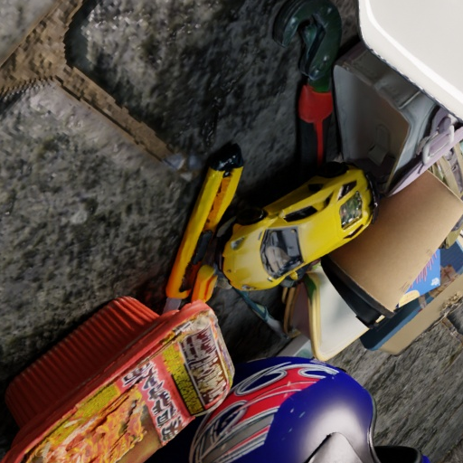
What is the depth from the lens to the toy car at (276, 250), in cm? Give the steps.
Edge pixels: (218, 275), (298, 239)
Real size across the view ~ 7.6 cm
Apparent size = sqrt((298 - 218)**2 + (275 - 239)**2) = 88 px
Focal length ~ 830 px
Depth = focal length * real size / apparent size = 830 * 7.6 / 88 = 71.7 cm
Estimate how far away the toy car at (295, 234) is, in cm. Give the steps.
Edge pixels: (220, 271), (371, 186)
Real size across the view ~ 14.2 cm
Apparent size = sqrt((371 - 220)**2 + (271 - 186)**2) = 173 px
Depth = focal length * real size / apparent size = 830 * 14.2 / 173 = 68.1 cm
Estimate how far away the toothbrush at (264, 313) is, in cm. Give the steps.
Edge pixels: (236, 289), (287, 336)
Real size across the view ~ 7.0 cm
Apparent size = sqrt((287 - 236)**2 + (336 - 289)**2) = 69 px
Depth = focal length * real size / apparent size = 830 * 7.0 / 69 = 84.2 cm
